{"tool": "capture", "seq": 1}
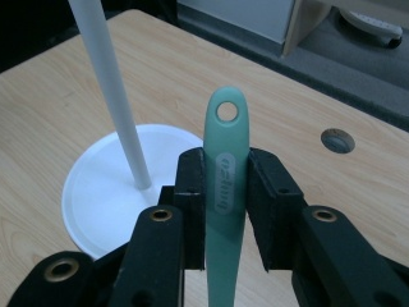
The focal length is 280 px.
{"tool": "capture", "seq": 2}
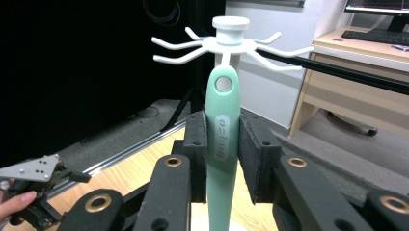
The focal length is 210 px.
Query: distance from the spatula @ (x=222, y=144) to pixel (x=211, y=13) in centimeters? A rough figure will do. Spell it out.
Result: One hundred sixty-six centimetres.
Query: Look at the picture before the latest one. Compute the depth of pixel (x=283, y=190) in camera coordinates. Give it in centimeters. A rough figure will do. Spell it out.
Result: Eight centimetres.
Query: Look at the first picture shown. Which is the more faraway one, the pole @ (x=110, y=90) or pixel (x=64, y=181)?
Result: Pixel (x=64, y=181).
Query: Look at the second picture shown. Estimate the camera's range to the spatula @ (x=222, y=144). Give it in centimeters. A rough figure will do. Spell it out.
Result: Eleven centimetres.
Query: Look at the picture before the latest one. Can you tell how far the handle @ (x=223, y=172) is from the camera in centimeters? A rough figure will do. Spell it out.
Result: Ten centimetres.
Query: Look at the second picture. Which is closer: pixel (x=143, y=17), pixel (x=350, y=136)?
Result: Pixel (x=143, y=17).
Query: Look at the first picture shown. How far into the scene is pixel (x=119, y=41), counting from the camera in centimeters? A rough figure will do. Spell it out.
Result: Fifty-eight centimetres.
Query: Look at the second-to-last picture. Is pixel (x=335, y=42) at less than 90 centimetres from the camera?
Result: No.
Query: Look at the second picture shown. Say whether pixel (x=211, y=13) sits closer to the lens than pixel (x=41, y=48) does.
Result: No.
